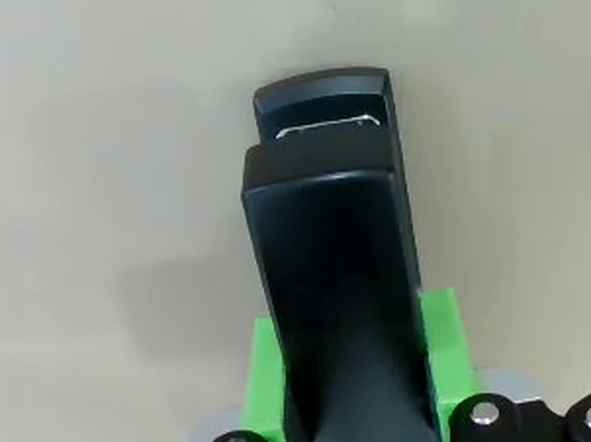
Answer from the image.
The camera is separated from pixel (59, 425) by 215 mm.
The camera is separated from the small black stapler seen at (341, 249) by 120 mm.
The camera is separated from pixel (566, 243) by 173 mm.
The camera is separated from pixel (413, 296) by 124 mm.
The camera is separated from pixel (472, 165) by 169 mm.
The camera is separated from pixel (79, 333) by 201 mm.
